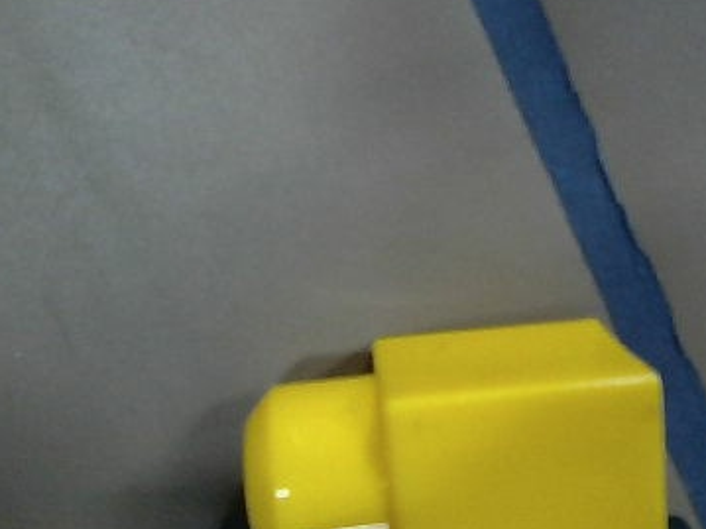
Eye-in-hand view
Of point 492,400 and point 323,120, the more remote from the camera is point 323,120.
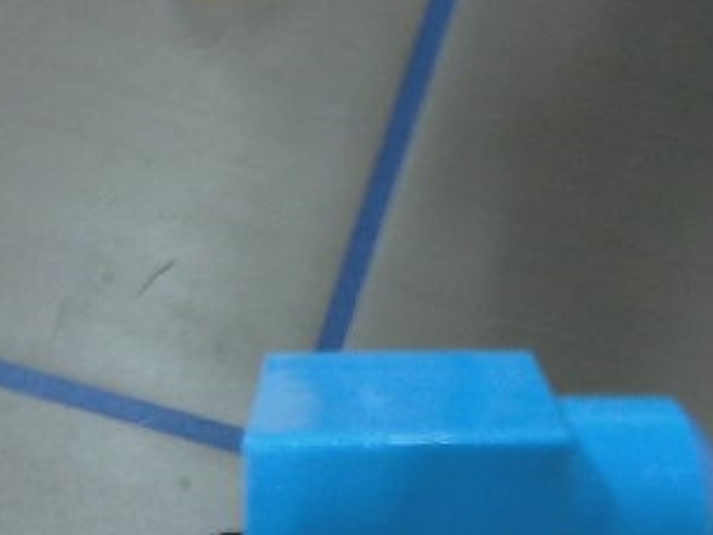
Of point 195,143 and point 358,512, the more remote from the camera is point 195,143.
